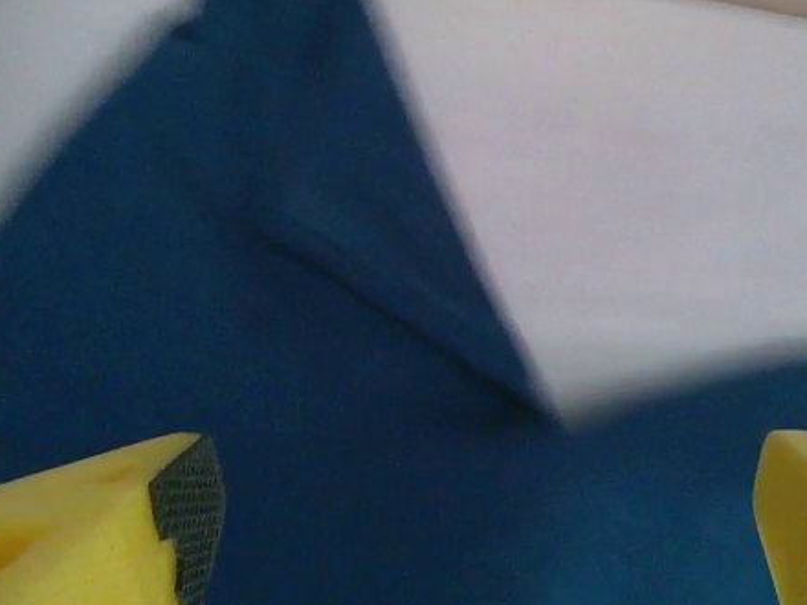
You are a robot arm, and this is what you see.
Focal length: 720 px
(1) how far is the navy cloth at (232, 263) off the gripper centerline, left or right?
Solution: Left by 8.5 centimeters.
(2) gripper pushed 7 centimeters where it points... still short of the navy cloth at (232, 263)? Answer yes or no.
Solution: Yes.
